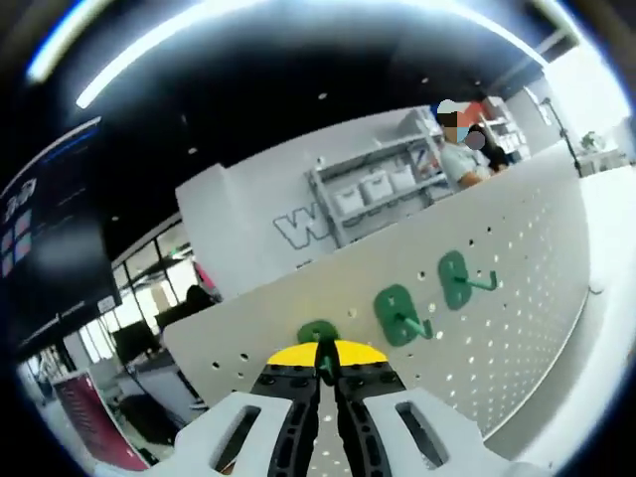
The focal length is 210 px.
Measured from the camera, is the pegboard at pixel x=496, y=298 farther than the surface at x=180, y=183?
Nope
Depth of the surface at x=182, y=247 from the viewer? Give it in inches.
112.9 in
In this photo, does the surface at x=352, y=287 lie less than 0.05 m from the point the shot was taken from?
Nope
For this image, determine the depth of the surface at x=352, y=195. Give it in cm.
202.8 cm
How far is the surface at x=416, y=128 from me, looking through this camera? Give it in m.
2.231 m
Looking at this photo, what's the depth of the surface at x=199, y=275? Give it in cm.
211.5 cm
